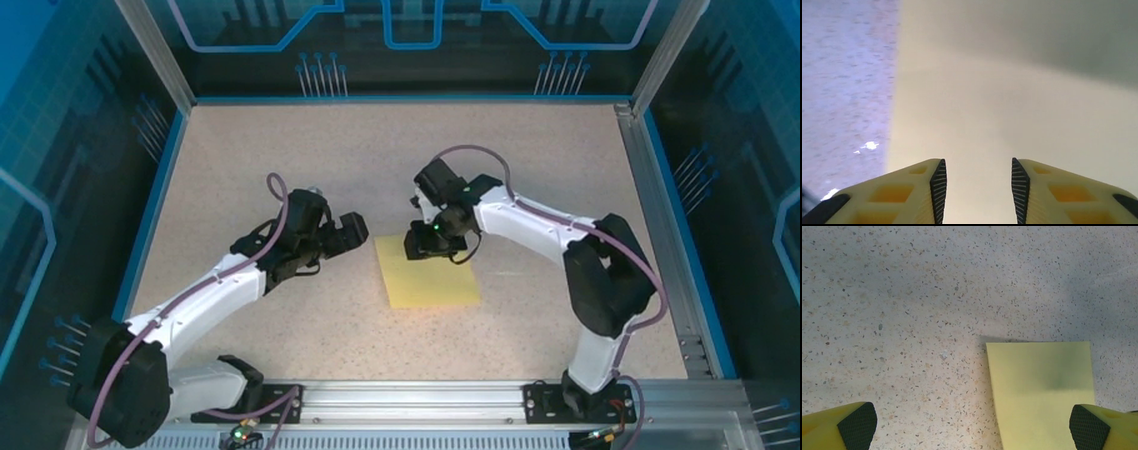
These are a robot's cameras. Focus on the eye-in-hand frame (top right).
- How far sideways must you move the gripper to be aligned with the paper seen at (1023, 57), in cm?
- Maybe 2.7 centimetres to the right.
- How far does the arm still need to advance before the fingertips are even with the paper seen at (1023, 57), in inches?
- Looks like 2.6 inches.
